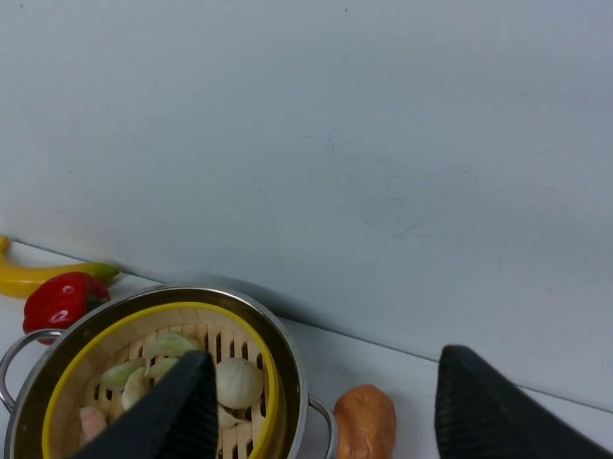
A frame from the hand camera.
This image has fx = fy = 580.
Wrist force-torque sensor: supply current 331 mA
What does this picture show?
A gripper's dark fingers reach over a white surface with a two-handled metal pot holding a slatted steamer and pale food pieces, with a banana, a red pepper and a brownish-orange item nearby.
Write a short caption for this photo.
Toy food sits in and around a round metal container beside a plain pale wall.
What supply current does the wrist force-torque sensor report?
The sensor reports a supply current of 331 mA.
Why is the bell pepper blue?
It isn't blue; it's red.
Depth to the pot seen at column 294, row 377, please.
Approx. 55 centimetres.
